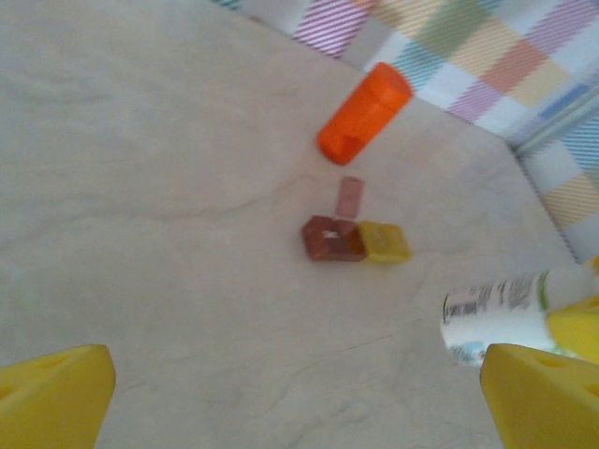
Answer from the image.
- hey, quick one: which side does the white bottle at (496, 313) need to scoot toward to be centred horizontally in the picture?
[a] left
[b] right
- [a]
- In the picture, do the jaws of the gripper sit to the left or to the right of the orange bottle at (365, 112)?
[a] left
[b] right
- [a]
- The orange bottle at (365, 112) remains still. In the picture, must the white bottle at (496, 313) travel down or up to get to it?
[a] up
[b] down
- [a]
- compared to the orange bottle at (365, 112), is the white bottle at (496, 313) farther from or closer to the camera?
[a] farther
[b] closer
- [b]
